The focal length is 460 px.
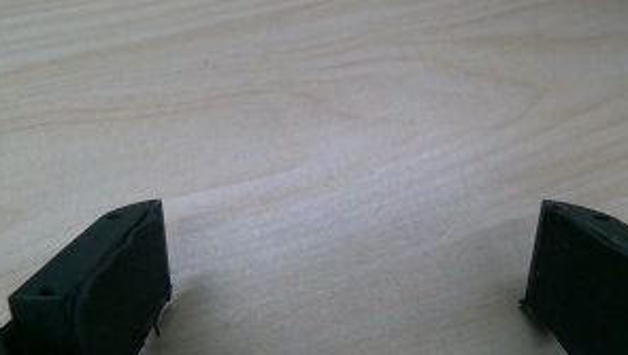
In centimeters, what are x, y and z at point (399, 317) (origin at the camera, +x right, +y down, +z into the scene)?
(1.9, 3.1, 10.1)

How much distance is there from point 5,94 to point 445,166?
0.130m

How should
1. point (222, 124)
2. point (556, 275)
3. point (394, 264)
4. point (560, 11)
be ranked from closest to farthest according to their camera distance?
point (556, 275)
point (394, 264)
point (222, 124)
point (560, 11)

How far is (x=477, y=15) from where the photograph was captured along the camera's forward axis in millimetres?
150

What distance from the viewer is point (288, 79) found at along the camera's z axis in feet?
0.453

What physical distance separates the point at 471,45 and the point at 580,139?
4.2 cm

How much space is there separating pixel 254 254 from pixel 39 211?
58mm

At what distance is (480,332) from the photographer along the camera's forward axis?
99mm

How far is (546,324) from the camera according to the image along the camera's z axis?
0.094 meters

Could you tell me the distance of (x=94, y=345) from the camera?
62mm

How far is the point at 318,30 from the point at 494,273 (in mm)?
90

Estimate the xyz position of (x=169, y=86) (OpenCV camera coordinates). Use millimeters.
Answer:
(-43, -27, 138)

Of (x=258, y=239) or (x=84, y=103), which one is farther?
(x=84, y=103)

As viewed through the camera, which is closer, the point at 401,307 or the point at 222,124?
the point at 401,307

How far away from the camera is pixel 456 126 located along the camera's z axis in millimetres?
128

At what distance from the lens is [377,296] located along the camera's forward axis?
0.340 ft

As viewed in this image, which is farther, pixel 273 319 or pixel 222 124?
pixel 222 124

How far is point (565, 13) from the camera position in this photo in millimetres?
149

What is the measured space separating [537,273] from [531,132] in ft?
0.166

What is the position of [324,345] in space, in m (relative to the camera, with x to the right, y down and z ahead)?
(0.002, 0.037, 0.098)

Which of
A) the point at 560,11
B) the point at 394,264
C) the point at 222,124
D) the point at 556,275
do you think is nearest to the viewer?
the point at 556,275

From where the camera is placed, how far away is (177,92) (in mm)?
137

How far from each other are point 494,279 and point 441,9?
0.297 ft
